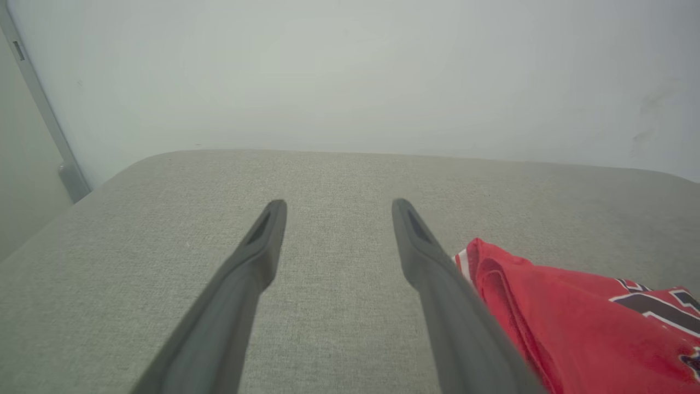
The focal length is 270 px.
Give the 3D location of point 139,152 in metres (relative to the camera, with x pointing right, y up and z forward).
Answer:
(-0.523, 0.087, 0.657)

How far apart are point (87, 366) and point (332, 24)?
1.895ft

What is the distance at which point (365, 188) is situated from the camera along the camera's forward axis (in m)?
0.365

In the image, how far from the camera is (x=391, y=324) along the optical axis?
206 millimetres

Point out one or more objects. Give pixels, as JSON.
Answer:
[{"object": "garment", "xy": [574, 323]}]

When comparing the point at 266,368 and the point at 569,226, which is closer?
the point at 266,368

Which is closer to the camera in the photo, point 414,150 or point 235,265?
point 235,265

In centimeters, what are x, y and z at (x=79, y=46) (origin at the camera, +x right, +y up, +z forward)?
(-56.2, 29.3, 52.6)

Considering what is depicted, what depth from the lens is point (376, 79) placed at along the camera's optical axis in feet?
1.879

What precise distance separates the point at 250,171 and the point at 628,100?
862mm

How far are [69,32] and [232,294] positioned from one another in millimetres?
781

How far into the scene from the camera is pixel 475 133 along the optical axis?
643 millimetres

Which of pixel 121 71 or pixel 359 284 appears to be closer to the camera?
pixel 359 284

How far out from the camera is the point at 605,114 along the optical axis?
62.9cm

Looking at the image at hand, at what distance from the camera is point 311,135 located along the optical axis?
2.084ft

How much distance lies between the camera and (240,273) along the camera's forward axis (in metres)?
0.071

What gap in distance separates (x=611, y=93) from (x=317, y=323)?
81.9 cm

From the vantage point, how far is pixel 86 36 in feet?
1.696
